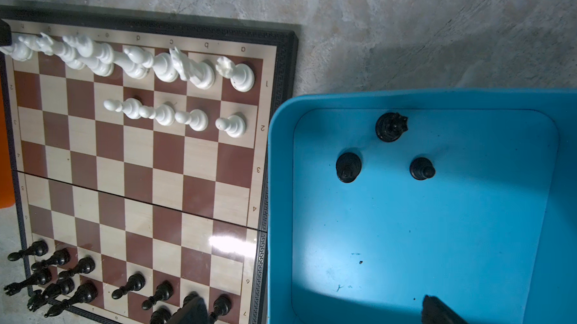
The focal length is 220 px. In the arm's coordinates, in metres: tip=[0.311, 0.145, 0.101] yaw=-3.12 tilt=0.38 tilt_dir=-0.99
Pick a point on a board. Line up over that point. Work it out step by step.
Board: pixel (138, 193)
Spot straight below the gripper: (332, 232)
Offset right in the image ≈ -0.178 m
Offset up in the image ≈ 0.028 m
Image right, in the arm's axes = (cos(yaw), sin(yaw)) = (cos(-3.12), sin(-3.12)) = (-1.000, -0.022)
Image up, in the arm's axes = (-sin(yaw), cos(yaw)) = (0.022, -1.000)
Move = offset right × image right + offset up × image up = -0.178 × (-1.000, -0.022) + 0.028 × (0.022, -1.000) = (0.179, -0.024) m
New position = tip + move = (0.311, 0.145) + (0.179, -0.024) = (0.490, 0.121) m
Length of the move = √(0.179² + (-0.024)²) = 0.181 m
Lined up already (within 0.02 m)? 0.181 ≥ 0.02, so no
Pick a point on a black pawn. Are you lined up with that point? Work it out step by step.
Black pawn: pixel (164, 290)
Spot straight below the gripper: (332, 232)
Offset right in the image ≈ -0.157 m
Offset up in the image ≈ -0.059 m
Image right, in the arm's axes = (cos(yaw), sin(yaw)) = (cos(-3.12), sin(-3.12)) = (-1.000, -0.022)
Image up, in the arm's axes = (-sin(yaw), cos(yaw)) = (0.022, -1.000)
Move = offset right × image right + offset up × image up = -0.157 × (-1.000, -0.022) + (-0.059) × (0.022, -1.000) = (0.156, 0.062) m
New position = tip + move = (0.311, 0.145) + (0.156, 0.062) = (0.467, 0.207) m
Length of the move = √(0.156² + 0.062²) = 0.168 m
Lined up (within 0.02 m)? 0.168 ≥ 0.02, so no
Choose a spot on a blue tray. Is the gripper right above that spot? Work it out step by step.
Blue tray: pixel (494, 235)
Spot straight below the gripper: (332, 232)
Offset right in the image ≈ 0.118 m
Offset up in the image ≈ 0.005 m
Image right, in the arm's axes = (cos(yaw), sin(yaw)) = (cos(-3.12), sin(-3.12)) = (-1.000, -0.022)
Image up, in the arm's axes = (-sin(yaw), cos(yaw)) = (0.022, -1.000)
Move = offset right × image right + offset up × image up = 0.118 × (-1.000, -0.022) + 0.005 × (0.022, -1.000) = (-0.118, -0.008) m
New position = tip + move = (0.311, 0.145) + (-0.118, -0.008) = (0.193, 0.137) m
Length of the move = √((-0.118)² + (-0.008)²) = 0.118 m
Lined up (within 0.02 m)? 0.118 ≥ 0.02, so no
